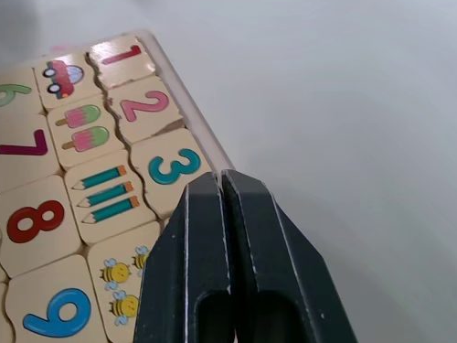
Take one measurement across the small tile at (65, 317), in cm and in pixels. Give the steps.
Real span ≈ 2.7 cm
Opposite edges: (14, 331), (97, 309)
Span in the image = √((97 - 14)² + (331 - 309)²) = 86 px
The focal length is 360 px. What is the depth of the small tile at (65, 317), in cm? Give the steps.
Depth = focal length · real span / span in the image = 360 · 2.7 / 86 = 11.3 cm
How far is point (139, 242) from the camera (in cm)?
12.9
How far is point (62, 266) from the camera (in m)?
0.125
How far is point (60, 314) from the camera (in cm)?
11.6
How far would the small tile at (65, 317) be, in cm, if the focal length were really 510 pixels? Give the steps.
Depth = focal length · real span / span in the image = 510 · 2.7 / 86 = 16.0 cm
